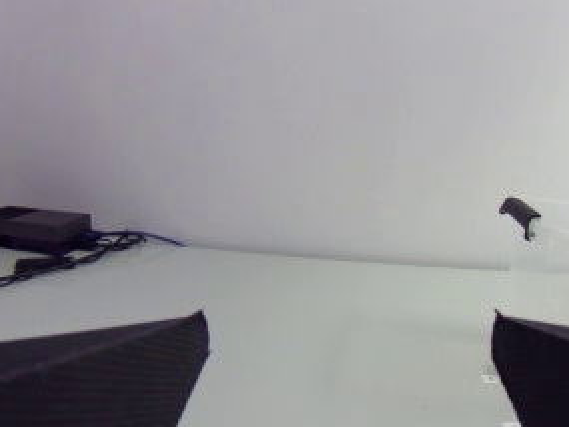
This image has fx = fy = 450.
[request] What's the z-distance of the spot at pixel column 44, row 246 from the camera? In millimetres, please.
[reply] ~740mm
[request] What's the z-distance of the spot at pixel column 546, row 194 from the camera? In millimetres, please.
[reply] ~722mm
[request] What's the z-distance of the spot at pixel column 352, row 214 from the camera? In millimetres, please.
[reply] ~791mm
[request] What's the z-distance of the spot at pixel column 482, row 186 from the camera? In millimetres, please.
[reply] ~741mm
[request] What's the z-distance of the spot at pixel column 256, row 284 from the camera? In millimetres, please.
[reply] ~675mm
